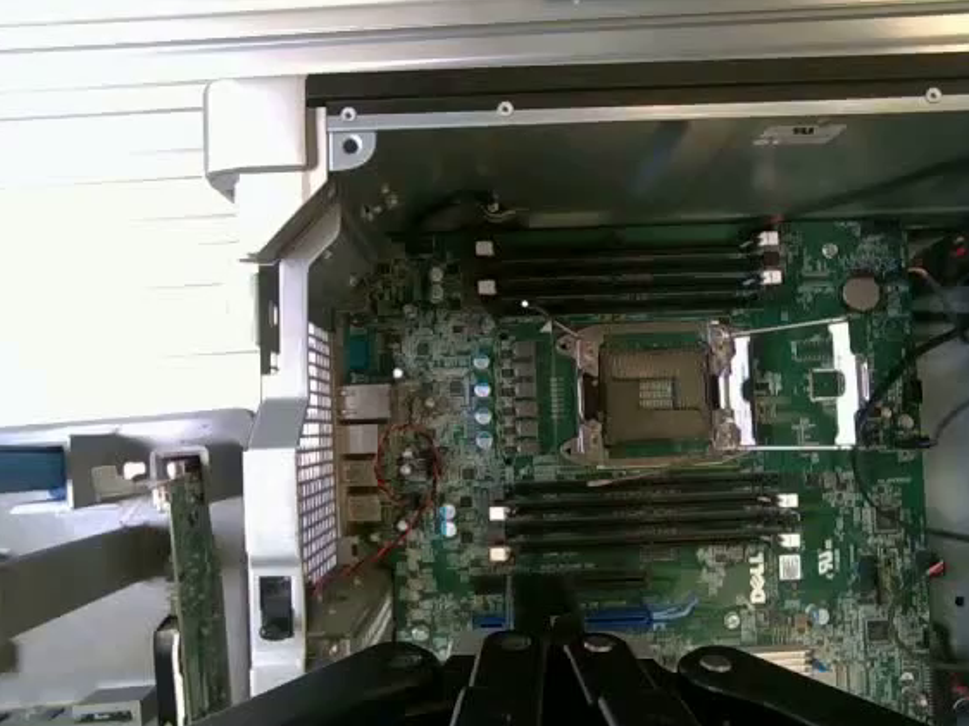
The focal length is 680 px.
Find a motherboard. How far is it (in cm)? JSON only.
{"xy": [612, 409], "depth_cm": 36.4}
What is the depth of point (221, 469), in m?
0.37
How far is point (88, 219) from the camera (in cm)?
38.2
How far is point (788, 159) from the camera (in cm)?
28.9
